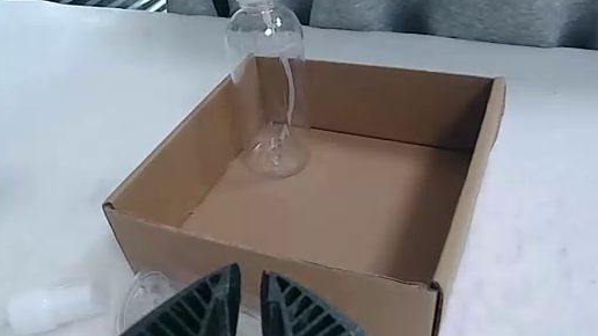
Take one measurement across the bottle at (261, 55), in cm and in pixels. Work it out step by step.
Real span ≈ 4.6 cm
Opposite edges: (228, 58), (304, 53)
Apparent span = √((304 - 228)² + (58 - 53)²) = 76 px
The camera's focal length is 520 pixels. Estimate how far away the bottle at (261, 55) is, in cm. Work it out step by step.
Depth = focal length × real span / apparent span = 520 × 4.6 / 76 = 31.5 cm
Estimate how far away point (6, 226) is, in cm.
33.2
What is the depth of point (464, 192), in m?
0.24
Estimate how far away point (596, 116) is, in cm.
36.5
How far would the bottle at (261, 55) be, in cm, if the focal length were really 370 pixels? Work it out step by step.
Depth = focal length × real span / apparent span = 370 × 4.6 / 76 = 22.4 cm
